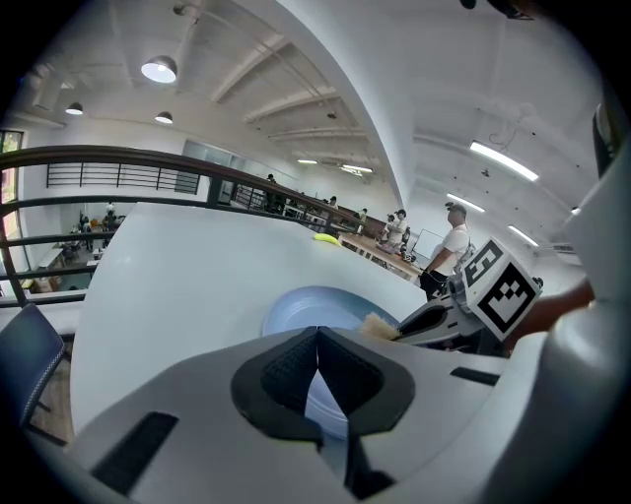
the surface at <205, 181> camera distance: 432.7cm
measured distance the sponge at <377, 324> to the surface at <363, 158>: 624.6cm
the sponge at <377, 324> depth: 19.6cm
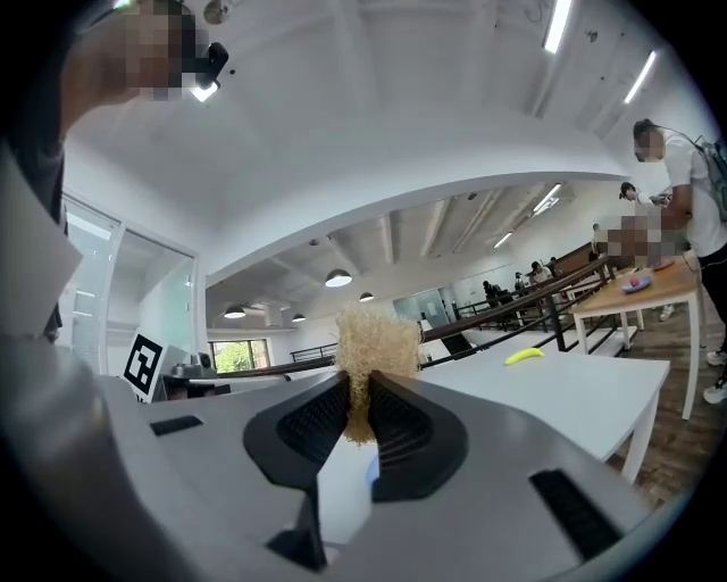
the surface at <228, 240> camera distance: 183.2cm
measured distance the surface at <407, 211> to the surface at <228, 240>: 405.0cm
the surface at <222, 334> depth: 435.3cm
